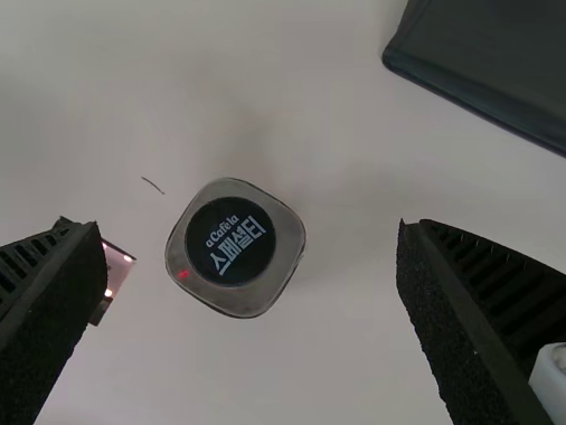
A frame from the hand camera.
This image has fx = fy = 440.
the spot at (492, 406) further than 0.1 meters from cam
Answer yes or no. Answer: no
The spot at (408, 204) to the spot at (133, 24), how far? Answer: approx. 0.27 meters
Which of the spot at (477, 397) and the spot at (19, 2) is the camera farther from? Answer: the spot at (19, 2)
I want to know how far the spot at (133, 24) is from the camera. Answer: approx. 0.36 meters
Quick one: depth of the spot at (357, 340)? Answer: approx. 0.34 meters
